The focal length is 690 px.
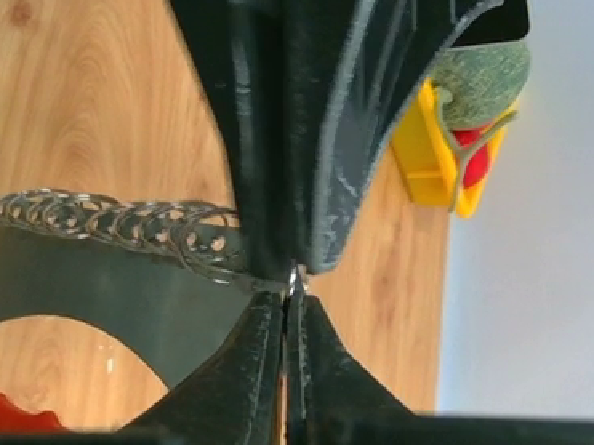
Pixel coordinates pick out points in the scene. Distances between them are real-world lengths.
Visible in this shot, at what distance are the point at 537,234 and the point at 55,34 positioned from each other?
60.0 centimetres

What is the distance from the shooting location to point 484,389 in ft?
2.577

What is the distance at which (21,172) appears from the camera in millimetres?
347

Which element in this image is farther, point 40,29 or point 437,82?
point 437,82

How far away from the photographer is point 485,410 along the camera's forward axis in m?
0.779

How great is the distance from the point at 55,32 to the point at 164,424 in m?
0.331

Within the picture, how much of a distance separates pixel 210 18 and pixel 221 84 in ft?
0.046

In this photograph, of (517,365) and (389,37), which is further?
(517,365)

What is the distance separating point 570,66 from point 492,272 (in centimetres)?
26.1

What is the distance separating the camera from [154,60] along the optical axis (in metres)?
0.426

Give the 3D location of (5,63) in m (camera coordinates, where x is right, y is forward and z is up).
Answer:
(-0.146, 0.340, 0.080)

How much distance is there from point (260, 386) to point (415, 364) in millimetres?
678

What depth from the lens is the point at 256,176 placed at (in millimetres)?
143

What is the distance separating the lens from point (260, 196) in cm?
14.3

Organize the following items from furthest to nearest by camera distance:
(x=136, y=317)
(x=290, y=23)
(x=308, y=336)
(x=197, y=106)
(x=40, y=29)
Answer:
(x=197, y=106) → (x=40, y=29) → (x=136, y=317) → (x=290, y=23) → (x=308, y=336)

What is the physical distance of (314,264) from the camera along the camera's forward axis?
13.9cm

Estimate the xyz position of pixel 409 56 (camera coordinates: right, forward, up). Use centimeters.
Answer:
(2.8, 17.6, 4.2)

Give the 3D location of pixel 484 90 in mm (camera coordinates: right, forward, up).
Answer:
(165, 611, 117)

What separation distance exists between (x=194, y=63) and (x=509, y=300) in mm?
708

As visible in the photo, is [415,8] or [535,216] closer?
[415,8]

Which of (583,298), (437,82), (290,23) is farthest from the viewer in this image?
(583,298)

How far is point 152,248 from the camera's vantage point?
0.174 meters

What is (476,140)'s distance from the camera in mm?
685
